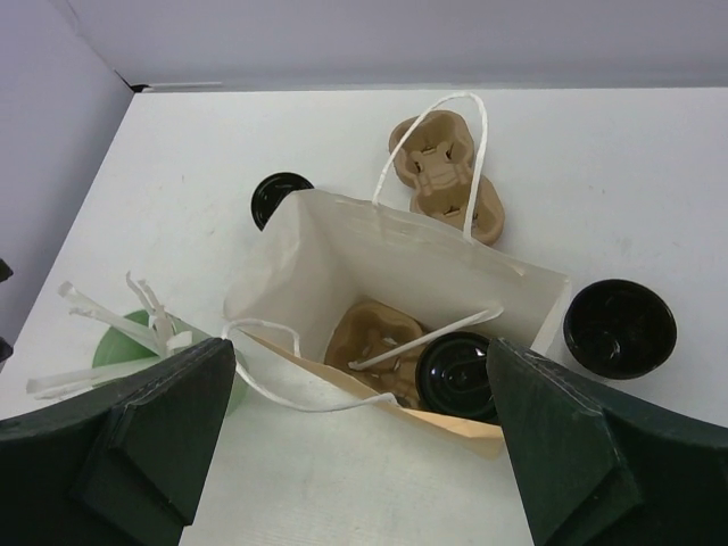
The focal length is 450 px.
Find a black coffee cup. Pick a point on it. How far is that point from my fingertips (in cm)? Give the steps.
Where the fingertips would meet: pixel (352, 328), depth ≈ 14.9 cm
Black coffee cup: pixel (620, 329), depth ≈ 45.7 cm
Forward = object depth - fingertip depth = 45.7 - 14.9 = 30.8 cm
Right of the fingertips ≈ 26.9 cm
Down from the fingertips ≈ 4.1 cm
Distance = √(forward² + right² + down²) = √(30.8² + 26.9² + 4.1²) = 41.1 cm
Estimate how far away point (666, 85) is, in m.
0.63
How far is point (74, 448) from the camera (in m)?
0.07
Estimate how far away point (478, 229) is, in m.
0.57
